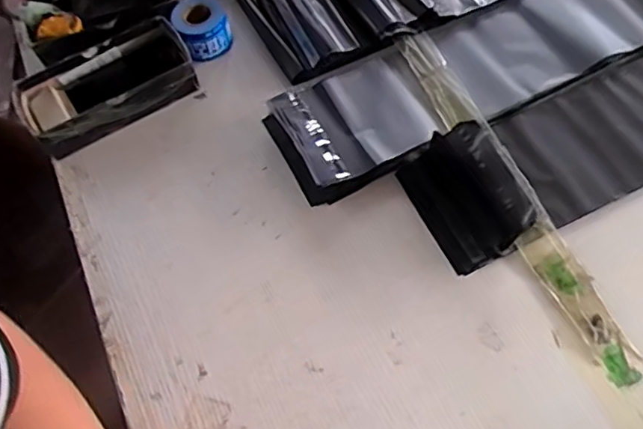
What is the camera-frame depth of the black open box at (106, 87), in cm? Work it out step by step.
Edges: (26, 127), (186, 47)
Actual span across the view ≈ 24.3 cm
Span in pixels = √((186 - 26)² + (127 - 47)²) = 179 px
Focal length ≈ 590 px
Distance from the camera = focal length × actual span / span in pixels = 590 × 24.3 / 179 = 80.1 cm
